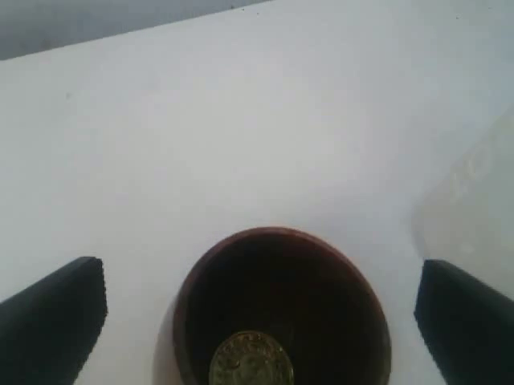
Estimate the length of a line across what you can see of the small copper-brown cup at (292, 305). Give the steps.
Physical size ≈ 6.7 cm
Edge pixels: (177, 305), (380, 305)
Apparent size = 380 - 177 = 203 px
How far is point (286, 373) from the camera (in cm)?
18.0
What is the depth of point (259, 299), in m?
0.174
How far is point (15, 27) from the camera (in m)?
0.269
